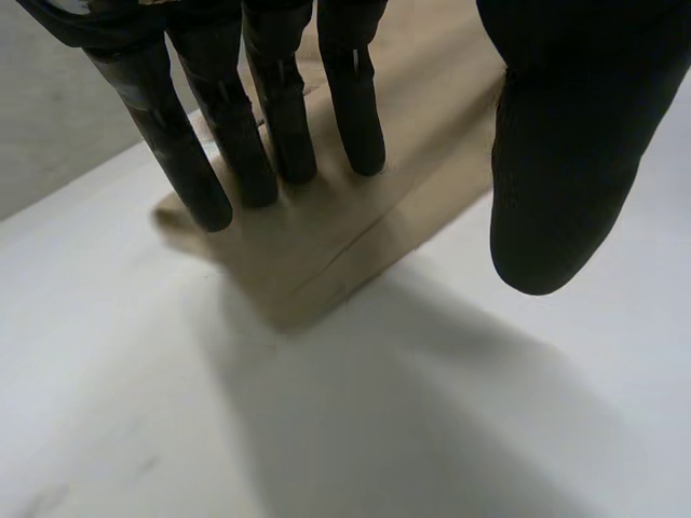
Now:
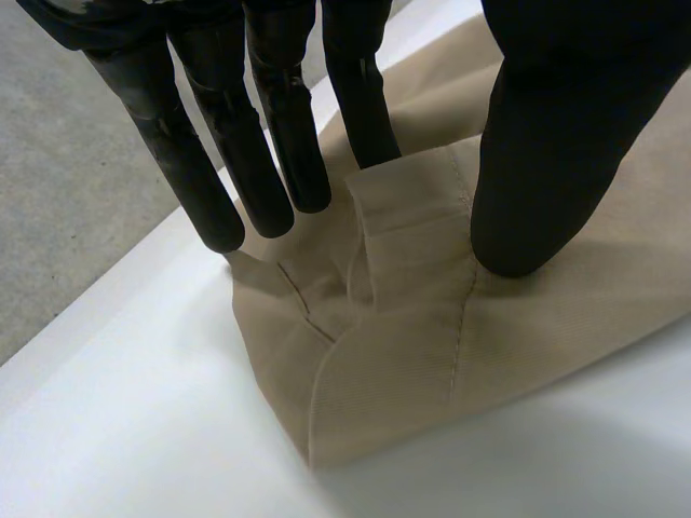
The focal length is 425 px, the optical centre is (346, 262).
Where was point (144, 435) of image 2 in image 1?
[147, 232]
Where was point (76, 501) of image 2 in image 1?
[103, 257]
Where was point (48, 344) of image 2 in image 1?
[88, 183]
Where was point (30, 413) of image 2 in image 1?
[75, 218]
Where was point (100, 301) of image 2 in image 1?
[129, 162]
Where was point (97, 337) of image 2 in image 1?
[125, 182]
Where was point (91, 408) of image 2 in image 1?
[116, 218]
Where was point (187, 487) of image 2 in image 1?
[166, 254]
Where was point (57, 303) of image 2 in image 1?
[97, 158]
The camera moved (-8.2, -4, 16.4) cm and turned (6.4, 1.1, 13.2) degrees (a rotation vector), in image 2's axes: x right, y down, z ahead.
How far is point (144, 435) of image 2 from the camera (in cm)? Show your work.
Match in image 1: (147, 232)
Lens distortion: small
With the camera's turn undone = (147, 232) rotated by (-6.4, -1.1, -13.2) degrees = (140, 327)
Disparity in y = 327 - 435 = -108 px
Pixels from centre = 327 - 262 = 65 px
Depth = (focal length · move down - pixels from centre · move ahead) / disparity = (425 · (-4) - 65 · 16.4) / (-108) = (-1700 - 1066) / (-108) = -2766 / (-108) = 25.6 cm
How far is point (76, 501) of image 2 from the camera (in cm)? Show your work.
Match in image 1: (103, 257)
Lens distortion: small
With the camera's turn undone = (103, 257) rotated by (-6.4, -1.1, -13.2) degrees = (100, 363)
Disparity in y = 363 - 501 = -138 px
Pixels from centre = 363 - 262 = 101 px
Depth = (focal length · move down - pixels from centre · move ahead) / disparity = (425 · (-4) - 101 · 16.4) / (-138) = (-1700 - 1656.4) / (-138) = -3356.4 / (-138) = 24.3 cm
